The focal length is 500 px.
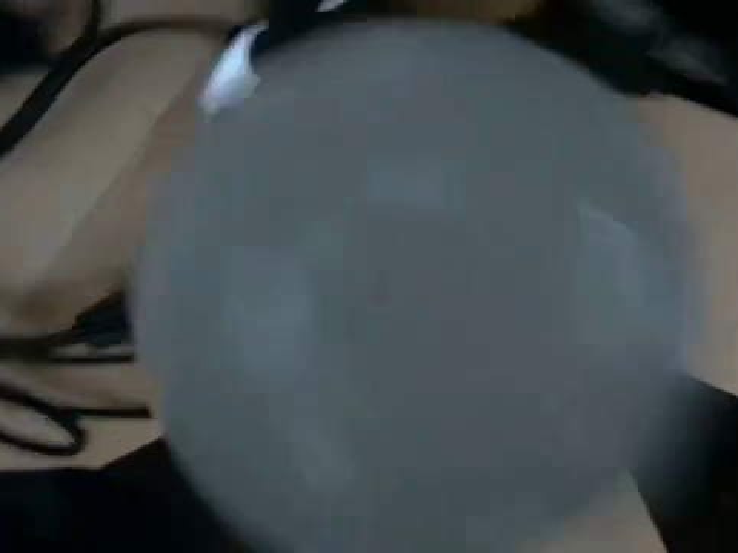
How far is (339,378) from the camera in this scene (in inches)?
2.43

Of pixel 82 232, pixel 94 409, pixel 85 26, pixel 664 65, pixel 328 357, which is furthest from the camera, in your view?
pixel 94 409

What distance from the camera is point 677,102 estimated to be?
7.18 inches

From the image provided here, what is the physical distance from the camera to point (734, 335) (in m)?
0.230

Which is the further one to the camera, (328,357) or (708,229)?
(708,229)

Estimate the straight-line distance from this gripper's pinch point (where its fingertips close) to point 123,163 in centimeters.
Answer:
13.7

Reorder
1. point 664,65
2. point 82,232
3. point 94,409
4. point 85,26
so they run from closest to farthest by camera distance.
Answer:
point 664,65, point 85,26, point 82,232, point 94,409

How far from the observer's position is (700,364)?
0.235 m

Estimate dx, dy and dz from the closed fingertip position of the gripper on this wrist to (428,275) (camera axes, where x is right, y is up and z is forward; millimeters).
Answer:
(-15, 19, -48)

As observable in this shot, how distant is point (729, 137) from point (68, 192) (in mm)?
250

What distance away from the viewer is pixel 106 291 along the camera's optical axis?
194 mm

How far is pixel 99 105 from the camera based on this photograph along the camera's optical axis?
0.169 meters

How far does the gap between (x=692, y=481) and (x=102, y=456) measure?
0.226 metres

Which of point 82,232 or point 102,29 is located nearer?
point 102,29

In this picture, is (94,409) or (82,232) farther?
(94,409)

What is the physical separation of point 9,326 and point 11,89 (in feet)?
0.277

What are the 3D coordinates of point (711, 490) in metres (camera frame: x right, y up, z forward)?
(0.048, -0.031, 0.065)

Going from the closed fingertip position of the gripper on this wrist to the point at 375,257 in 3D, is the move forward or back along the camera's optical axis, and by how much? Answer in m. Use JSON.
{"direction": "back", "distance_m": 0.048}

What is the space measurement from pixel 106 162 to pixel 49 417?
10.9cm

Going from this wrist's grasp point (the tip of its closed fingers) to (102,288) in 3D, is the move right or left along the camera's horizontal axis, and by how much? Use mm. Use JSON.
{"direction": "left", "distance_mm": 119}

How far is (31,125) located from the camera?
168mm

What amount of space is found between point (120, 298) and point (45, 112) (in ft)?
0.214

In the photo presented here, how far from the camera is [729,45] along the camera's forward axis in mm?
101

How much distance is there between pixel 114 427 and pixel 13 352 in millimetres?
48

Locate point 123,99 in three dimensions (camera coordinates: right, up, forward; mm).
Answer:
(-78, 57, 169)

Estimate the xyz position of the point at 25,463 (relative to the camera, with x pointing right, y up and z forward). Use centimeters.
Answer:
(-14.1, -7.7, 22.0)

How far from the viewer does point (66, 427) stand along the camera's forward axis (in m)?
0.215
